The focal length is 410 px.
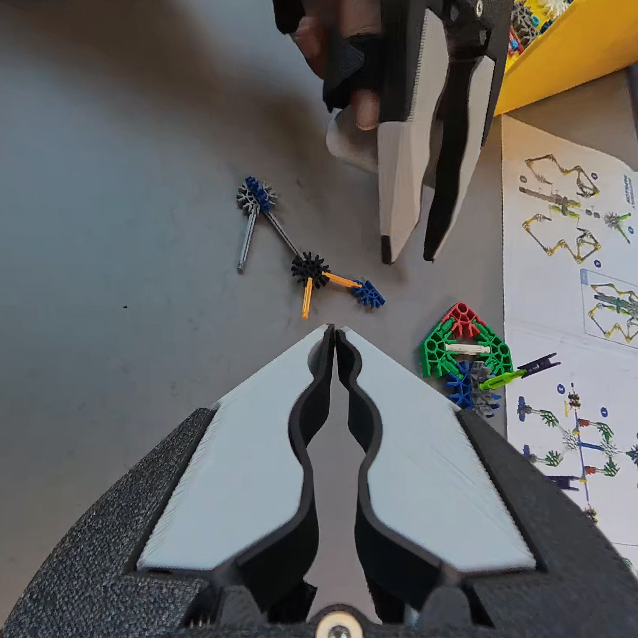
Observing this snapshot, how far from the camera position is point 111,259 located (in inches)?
8.61

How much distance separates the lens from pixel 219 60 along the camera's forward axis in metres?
0.29

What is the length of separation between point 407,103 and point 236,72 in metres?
0.15

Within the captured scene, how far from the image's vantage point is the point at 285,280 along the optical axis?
241 millimetres

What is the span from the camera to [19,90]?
9.54 inches

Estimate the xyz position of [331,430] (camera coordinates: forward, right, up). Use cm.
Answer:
(21.3, 0.8, -6.1)

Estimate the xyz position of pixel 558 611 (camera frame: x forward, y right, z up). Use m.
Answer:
(0.051, 0.034, -0.042)

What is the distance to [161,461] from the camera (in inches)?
3.18

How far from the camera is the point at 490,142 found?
0.34 metres

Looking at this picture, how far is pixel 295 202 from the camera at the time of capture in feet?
0.87

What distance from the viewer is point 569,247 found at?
319 mm

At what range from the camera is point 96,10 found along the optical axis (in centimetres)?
27.7

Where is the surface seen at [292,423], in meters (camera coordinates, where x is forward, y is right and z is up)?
(0.090, -0.006, -0.024)
